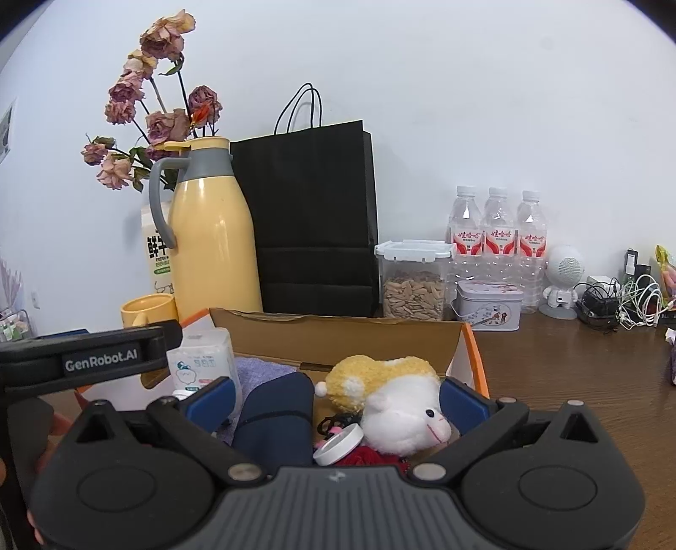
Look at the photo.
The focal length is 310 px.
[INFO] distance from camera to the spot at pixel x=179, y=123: 16.1 inches
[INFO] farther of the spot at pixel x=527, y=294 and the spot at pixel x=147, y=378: The spot at pixel x=527, y=294
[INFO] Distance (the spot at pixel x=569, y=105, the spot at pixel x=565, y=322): 17.3 inches
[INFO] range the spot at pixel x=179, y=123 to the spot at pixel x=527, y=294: 26.6 inches
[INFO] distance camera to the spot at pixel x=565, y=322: 18.4 inches
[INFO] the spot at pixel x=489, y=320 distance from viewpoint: 17.9 inches
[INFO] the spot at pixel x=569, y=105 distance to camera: 15.8 inches
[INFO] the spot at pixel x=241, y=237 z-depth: 17.0 inches
